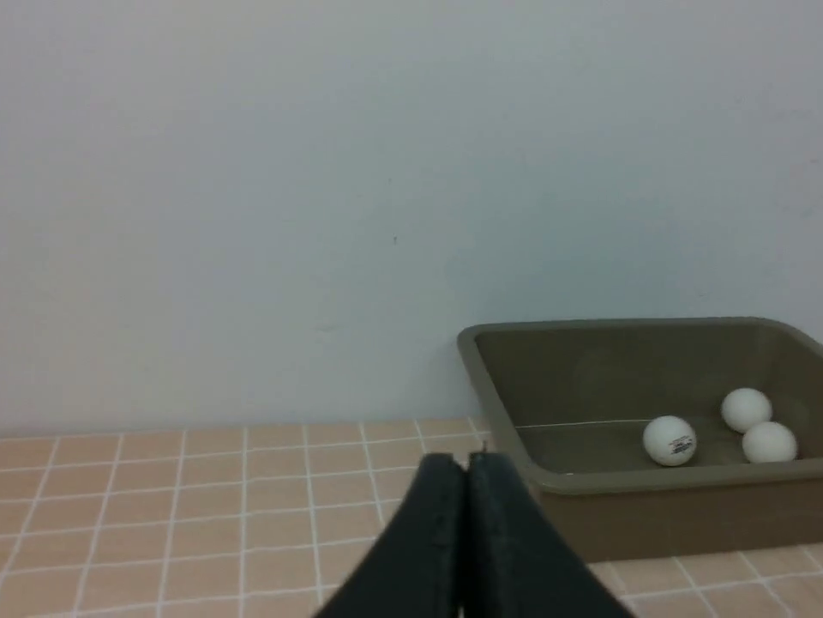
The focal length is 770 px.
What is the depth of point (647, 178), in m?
0.63
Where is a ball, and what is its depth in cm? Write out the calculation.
Location: (669, 439)
Opposite edges: (643, 440), (696, 440)
Span in pixels = 696 - 643 = 53 px
Physical span ≈ 4.0 cm
Depth = focal length × physical span / span in pixels = 770 × 4.0 / 53 = 58.1 cm
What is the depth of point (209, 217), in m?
0.58
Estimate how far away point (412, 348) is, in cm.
66.1
